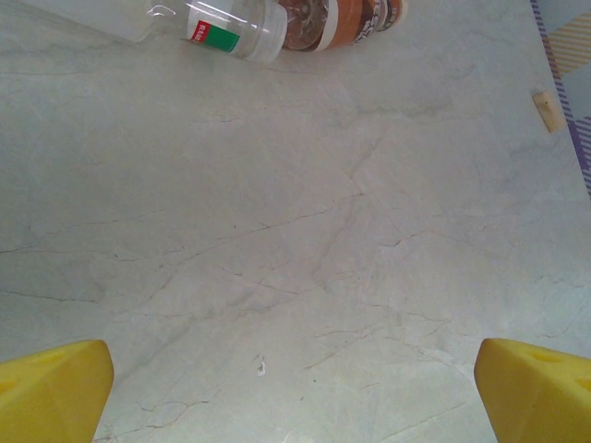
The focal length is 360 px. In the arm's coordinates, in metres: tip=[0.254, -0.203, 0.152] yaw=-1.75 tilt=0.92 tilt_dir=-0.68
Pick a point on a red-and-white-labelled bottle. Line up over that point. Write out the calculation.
Red-and-white-labelled bottle: pixel (217, 28)
Where the gripper would land: (163, 351)
Error right in the image ~ 0.002 m
Error up in the image ~ 0.190 m
Image right, in the arm's axes = (cos(yaw), sin(yaw)) = (cos(-1.75), sin(-1.75)) = (-0.178, -0.984)
Image up, in the arm's axes = (-sin(yaw), cos(yaw)) = (0.984, -0.178)
Move = error right * image right + error up * image up = 0.002 * (-0.178, -0.984) + 0.190 * (0.984, -0.178) = (0.187, -0.036) m
New position = tip + move = (0.254, -0.203) + (0.187, -0.036) = (0.441, -0.239) m
Distance to move = sqrt(0.187**2 + (-0.036)**2) = 0.190 m
Lined up already (within 0.02 m)? 0.190 >= 0.02, so no
